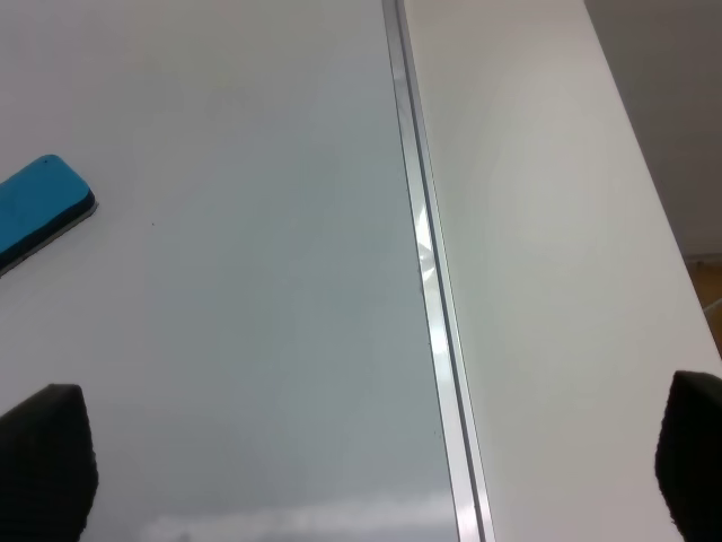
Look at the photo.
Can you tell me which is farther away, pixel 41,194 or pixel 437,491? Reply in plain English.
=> I think pixel 41,194.
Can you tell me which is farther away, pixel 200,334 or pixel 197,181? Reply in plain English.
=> I think pixel 197,181.
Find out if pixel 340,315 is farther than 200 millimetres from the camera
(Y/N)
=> Y
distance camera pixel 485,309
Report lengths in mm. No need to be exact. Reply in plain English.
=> 445 millimetres from the camera.
